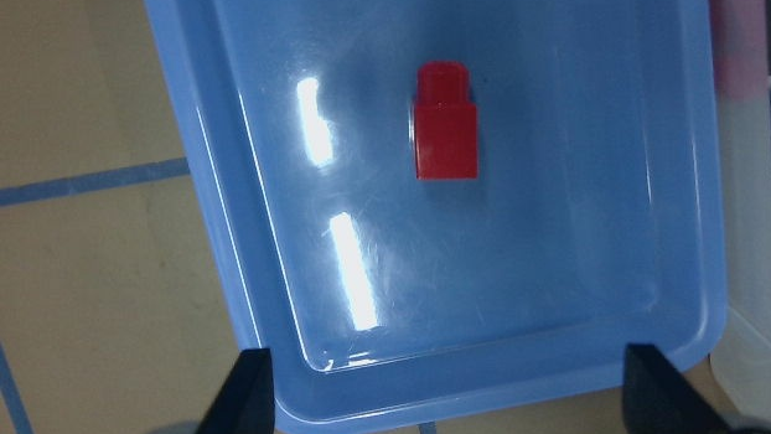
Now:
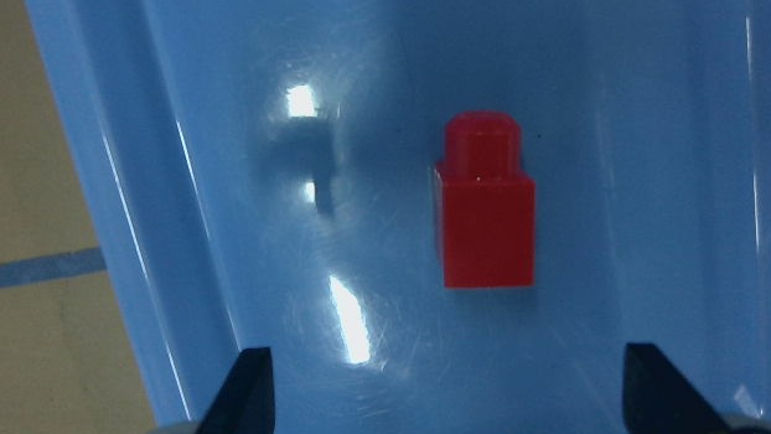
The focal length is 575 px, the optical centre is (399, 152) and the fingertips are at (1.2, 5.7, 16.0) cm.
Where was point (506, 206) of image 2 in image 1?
[457, 122]
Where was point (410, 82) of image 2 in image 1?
[394, 41]
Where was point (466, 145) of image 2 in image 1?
[431, 82]
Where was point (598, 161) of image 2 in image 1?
[527, 99]
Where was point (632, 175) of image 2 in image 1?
[551, 109]
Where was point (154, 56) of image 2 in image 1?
[218, 23]
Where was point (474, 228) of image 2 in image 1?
[436, 137]
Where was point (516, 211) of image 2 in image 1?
[464, 125]
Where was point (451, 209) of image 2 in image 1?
[420, 124]
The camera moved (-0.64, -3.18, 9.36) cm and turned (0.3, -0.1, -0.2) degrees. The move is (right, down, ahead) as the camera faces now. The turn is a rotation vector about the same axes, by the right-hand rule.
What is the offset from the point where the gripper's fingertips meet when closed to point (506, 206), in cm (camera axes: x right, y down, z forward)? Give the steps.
Match in image 1: (457, 122)
Lens distortion: small
With the camera's turn undone = (457, 122) rotated by (-0.3, 0.1, 0.2) degrees = (458, 125)
Shift in y = 125 − 206 = -81 px
Pixels from centre = 125 − 152 = -27 px
Depth = (focal length × move down − pixels from centre × move ahead) / shift = (575 × (-3.18) − (-27) × 9.36) / (-81) = (-1828.5 − (-252.72)) / (-81) = -1575.78 / (-81) = 19.5 cm
Right of the camera = (x − centre x) × depth / focal length = (506 − 399) × 19.5 / 575 = 3.6 cm
Down from the camera = (y − centre y) × depth / focal length = (206 − 152) × 19.5 / 575 = 1.8 cm
Offset = (right, down, depth) − fingertips = (3.6, 1.8, 19.5) − (1.2, 5.7, 16.0) = (2.4, -3.9, 3.5) cm
Would closing now pinch that exact spot? no
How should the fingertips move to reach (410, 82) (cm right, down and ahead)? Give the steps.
Match in image 1: (394, 41)
Lens distortion: small
With the camera's turn undone = (394, 41) rotated by (-0.3, 0.1, 0.2) degrees = (395, 44)
Shift in y = 44 − 82 = -38 px
Pixels from centre = 44 − 152 = -108 px
Depth = (focal length × move down − pixels from centre × move ahead) / shift = (575 × (-3.18) − (-108) × 9.36) / (-38) = (-1828.5 − (-1010.88)) / (-38) = -817.62 / (-38) = 21.5 cm
Right of the camera = (x − centre x) × depth / focal length = (410 − 399) × 21.5 / 575 = 0.4 cm
Down from the camera = (y − centre y) × depth / focal length = (82 − 152) × 21.5 / 575 = -2.6 cm
Offset = (right, down, depth) − fingertips = (0.4, -2.6, 21.5) − (1.2, 5.7, 16.0) = (-0.8, -8.3, 5.5) cm
Would closing now pinch that exact spot? no
